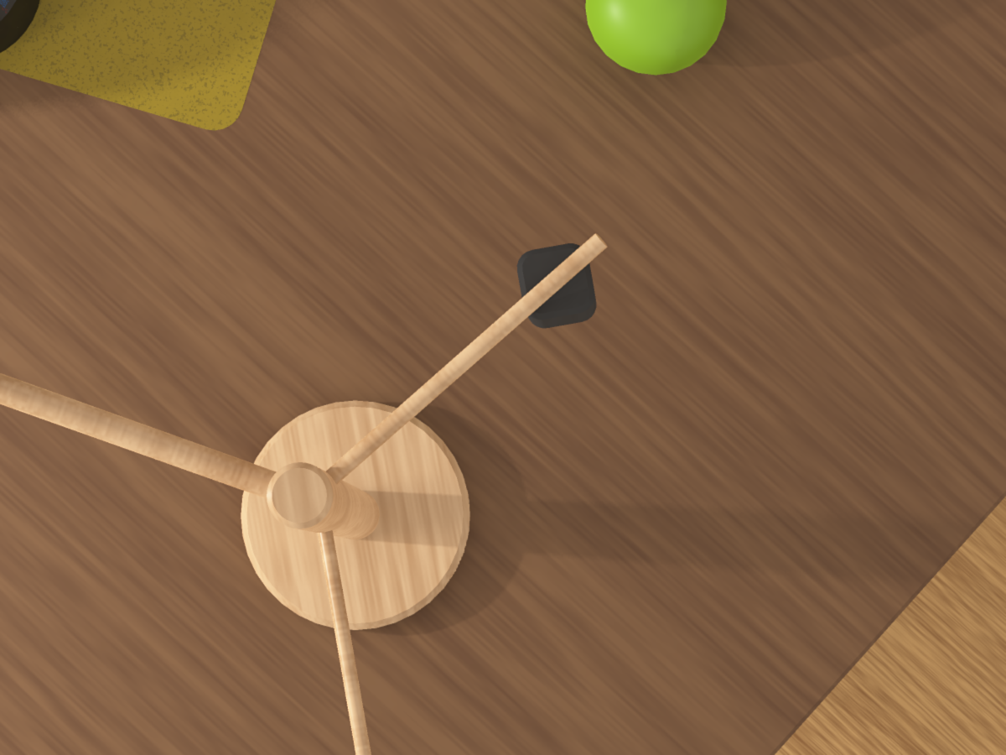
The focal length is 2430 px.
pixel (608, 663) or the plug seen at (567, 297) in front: plug seen at (567, 297)
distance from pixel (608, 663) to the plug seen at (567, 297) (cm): 32
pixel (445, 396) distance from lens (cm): 114
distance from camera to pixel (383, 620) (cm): 112
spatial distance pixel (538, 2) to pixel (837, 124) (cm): 15
